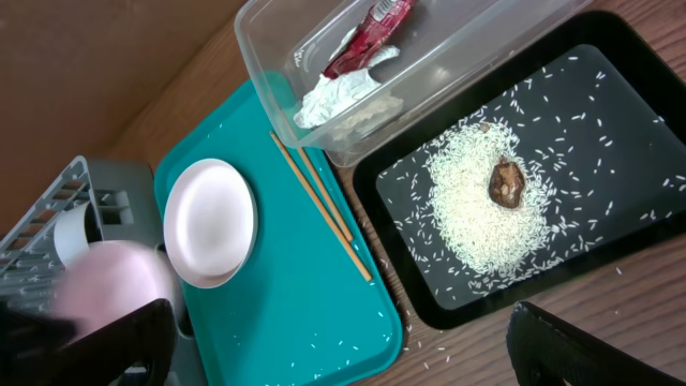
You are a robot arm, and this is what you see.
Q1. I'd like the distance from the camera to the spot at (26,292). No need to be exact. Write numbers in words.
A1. sixty-eight centimetres

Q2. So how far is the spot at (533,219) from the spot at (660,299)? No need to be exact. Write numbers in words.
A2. eleven centimetres

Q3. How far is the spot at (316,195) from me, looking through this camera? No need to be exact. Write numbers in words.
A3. forty-three centimetres

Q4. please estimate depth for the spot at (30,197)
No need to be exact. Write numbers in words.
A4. sixty-nine centimetres

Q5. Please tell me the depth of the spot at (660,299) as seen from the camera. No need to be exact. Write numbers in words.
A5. twenty-eight centimetres

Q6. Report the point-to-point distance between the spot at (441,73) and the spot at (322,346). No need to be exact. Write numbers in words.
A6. thirty-three centimetres

